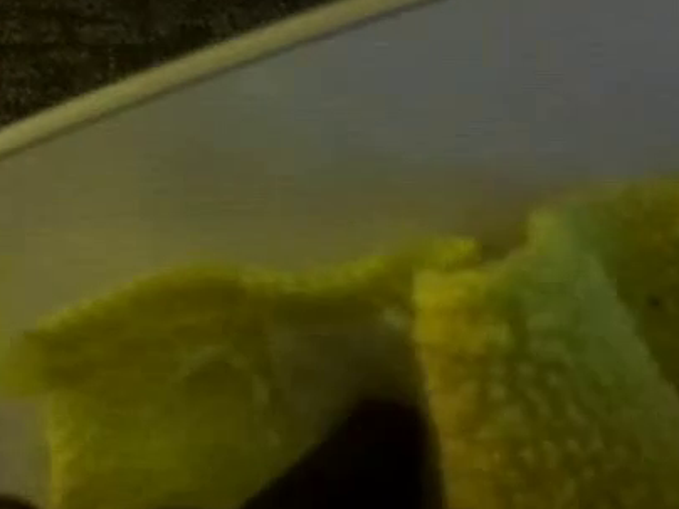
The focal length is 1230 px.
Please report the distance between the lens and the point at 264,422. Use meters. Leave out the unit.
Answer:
0.151
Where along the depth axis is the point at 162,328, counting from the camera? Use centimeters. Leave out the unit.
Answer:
14.8
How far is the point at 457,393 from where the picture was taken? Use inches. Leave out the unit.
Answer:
5.3
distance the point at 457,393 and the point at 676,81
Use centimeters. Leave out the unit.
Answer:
4.5
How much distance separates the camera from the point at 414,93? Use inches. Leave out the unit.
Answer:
5.8
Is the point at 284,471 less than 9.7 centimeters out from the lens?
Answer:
No.
